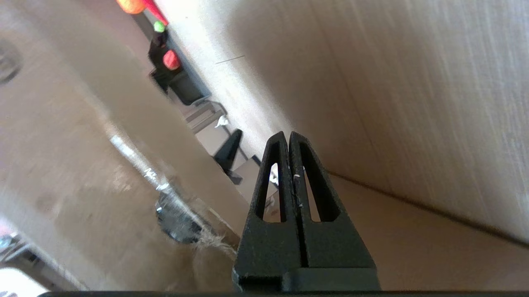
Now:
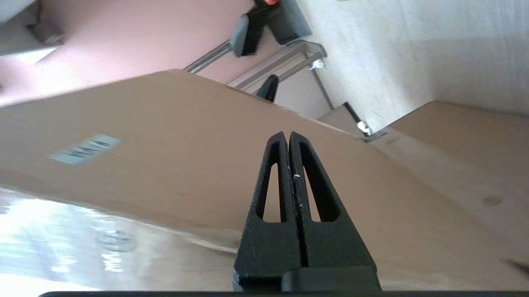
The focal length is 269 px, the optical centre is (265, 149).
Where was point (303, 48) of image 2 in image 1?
[209, 106]
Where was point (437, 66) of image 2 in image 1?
[290, 117]
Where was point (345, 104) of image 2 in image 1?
[254, 157]
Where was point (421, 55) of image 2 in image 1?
[278, 108]
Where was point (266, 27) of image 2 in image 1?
[171, 90]
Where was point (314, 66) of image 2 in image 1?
[219, 122]
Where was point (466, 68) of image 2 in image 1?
[306, 117]
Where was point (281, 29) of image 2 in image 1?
[187, 91]
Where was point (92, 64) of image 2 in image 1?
out of view
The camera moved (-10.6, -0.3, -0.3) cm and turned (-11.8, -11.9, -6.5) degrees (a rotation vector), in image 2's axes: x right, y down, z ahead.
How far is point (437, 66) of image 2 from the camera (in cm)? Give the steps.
Same point in image 1: (290, 117)
Lens distortion: small
Without the rotation = (290, 117) rotated by (11.8, 11.9, 6.5) degrees = (358, 62)
Parallax in x = 358 - 437 = -79 px
Pixels from centre = 358 - 265 = 93 px
Depth = (focal length * move right - pixels from centre * move ahead) / parallax = (269 * (-10.6) - 93 * (-0.3)) / (-79) = (-2851.4 - (-27.9)) / (-79) = -2823.5 / (-79) = 35.7 cm
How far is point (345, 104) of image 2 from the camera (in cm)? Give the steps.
Same point in image 1: (254, 157)
Lens distortion: small
Without the rotation = (254, 157) rotated by (11.8, 11.9, 6.5) degrees = (313, 103)
Parallax in x = 313 - 345 = -32 px
Pixels from centre = 313 - 265 = 48 px
Depth = (focal length * move right - pixels from centre * move ahead) / parallax = (269 * (-10.6) - 48 * (-0.3)) / (-32) = (-2851.4 - (-14.4)) / (-32) = -2837 / (-32) = 88.7 cm
